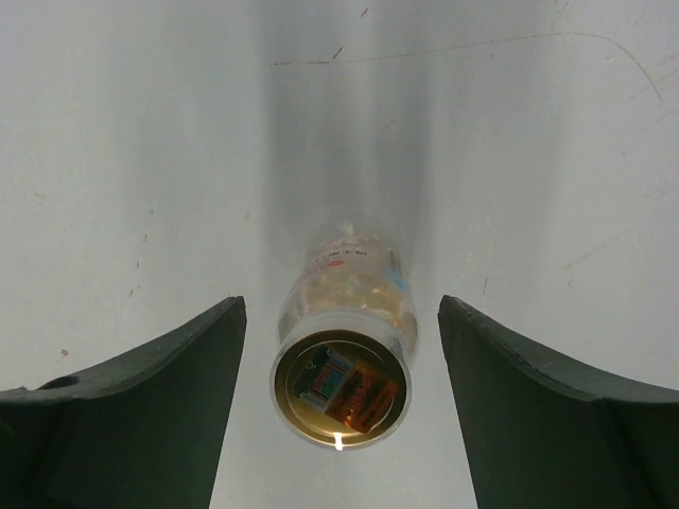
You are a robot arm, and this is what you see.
<question>Is the bottle less than 0.08 m from where the fingers end?</question>
<answer>Yes.</answer>
